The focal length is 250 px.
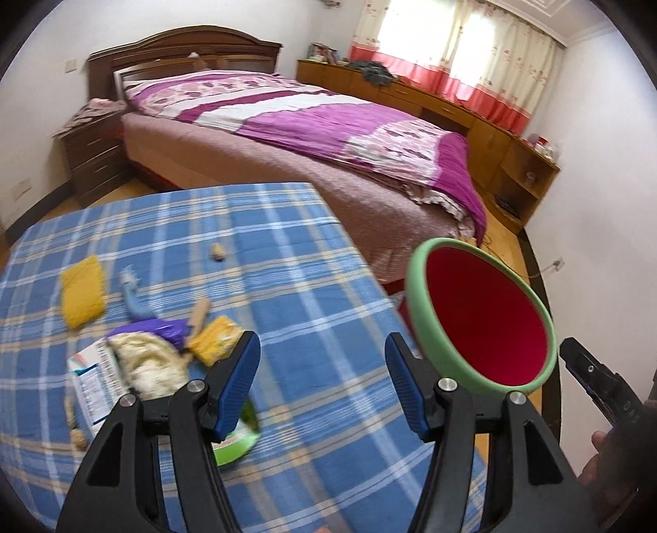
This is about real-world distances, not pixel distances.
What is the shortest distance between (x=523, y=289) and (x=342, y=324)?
1.012ft

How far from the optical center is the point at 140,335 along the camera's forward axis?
139 mm

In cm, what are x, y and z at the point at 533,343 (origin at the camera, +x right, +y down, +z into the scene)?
(30.3, 10.6, 26.5)

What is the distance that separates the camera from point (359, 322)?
247 mm

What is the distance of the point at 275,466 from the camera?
139mm

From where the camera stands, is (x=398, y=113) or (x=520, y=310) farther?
(x=398, y=113)

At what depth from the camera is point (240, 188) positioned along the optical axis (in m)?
0.37

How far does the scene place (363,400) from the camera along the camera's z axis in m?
0.19

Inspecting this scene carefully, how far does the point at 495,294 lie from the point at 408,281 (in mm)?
218

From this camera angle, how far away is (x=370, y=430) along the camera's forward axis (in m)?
0.17

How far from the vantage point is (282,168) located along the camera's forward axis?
0.73m

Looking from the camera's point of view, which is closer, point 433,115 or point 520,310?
point 520,310

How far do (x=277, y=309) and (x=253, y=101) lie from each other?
143.0 centimetres

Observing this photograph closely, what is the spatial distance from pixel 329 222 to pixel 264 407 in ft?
0.85

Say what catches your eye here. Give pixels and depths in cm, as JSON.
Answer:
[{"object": "crumpled pale wad", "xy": [145, 365], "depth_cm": 13.1}, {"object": "purple wrapper", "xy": [158, 330], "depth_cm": 15.9}, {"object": "small yellow packet", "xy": [215, 334], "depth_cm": 18.6}, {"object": "green wrapper", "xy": [236, 443], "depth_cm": 14.0}, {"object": "blue plaid tablecloth", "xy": [287, 262], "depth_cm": 28.3}]

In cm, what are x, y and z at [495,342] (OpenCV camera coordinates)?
(29.4, 12.3, 35.2)

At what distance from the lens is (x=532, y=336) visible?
27.4cm

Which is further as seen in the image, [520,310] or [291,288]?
[520,310]
